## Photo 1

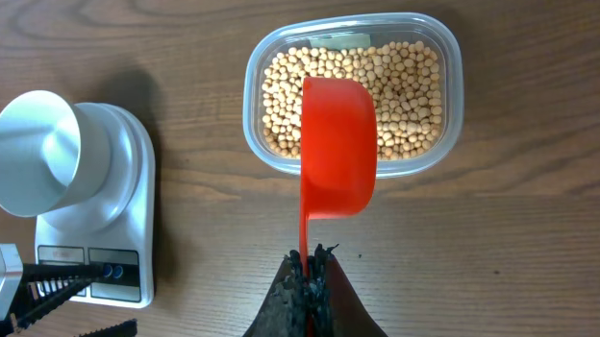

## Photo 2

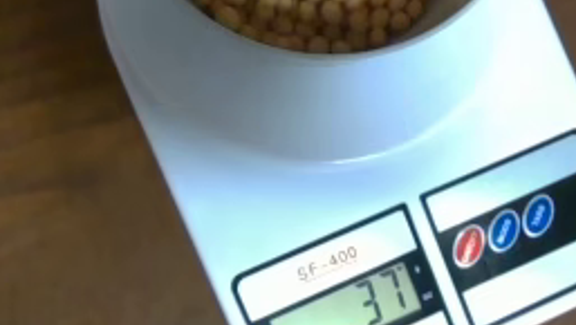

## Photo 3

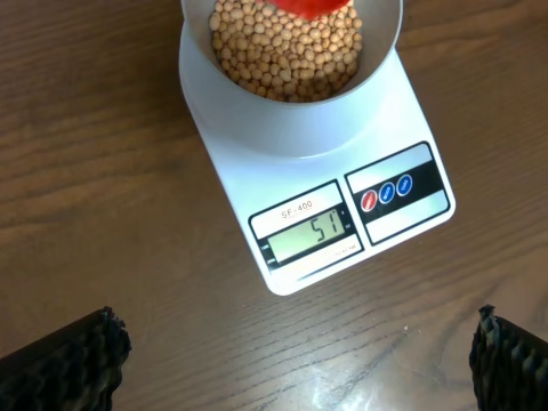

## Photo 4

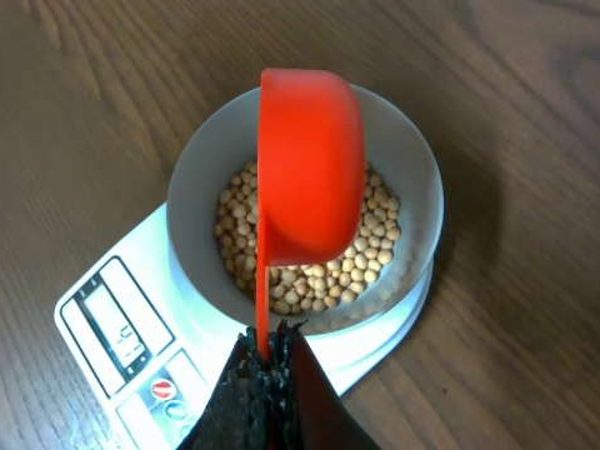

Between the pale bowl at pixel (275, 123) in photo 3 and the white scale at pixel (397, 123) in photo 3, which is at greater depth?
the white scale

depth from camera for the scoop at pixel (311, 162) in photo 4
roughly 4.1 inches

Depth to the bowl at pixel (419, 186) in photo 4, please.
roughly 7.3 inches

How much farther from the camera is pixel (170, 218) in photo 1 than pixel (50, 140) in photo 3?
2.8 inches

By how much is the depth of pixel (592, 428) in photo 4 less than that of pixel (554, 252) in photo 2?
1.8 inches

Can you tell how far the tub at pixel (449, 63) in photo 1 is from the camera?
roughly 8.6 inches

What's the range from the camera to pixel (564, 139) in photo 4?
roughly 10.2 inches

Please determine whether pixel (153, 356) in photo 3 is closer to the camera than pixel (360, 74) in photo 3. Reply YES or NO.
NO

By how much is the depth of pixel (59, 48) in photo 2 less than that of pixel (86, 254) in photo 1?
2.3 inches

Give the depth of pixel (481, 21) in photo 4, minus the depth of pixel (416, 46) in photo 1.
2.1 inches

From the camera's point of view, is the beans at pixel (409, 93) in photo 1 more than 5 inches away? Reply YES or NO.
YES

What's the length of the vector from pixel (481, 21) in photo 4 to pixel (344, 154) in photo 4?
roughly 9.6 inches

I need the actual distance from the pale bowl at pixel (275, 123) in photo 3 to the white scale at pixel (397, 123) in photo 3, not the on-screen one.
roughly 3.8 inches

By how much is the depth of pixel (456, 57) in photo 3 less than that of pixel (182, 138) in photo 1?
2.2 inches

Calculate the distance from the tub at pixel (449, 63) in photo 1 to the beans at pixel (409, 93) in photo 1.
roughly 1.3 inches

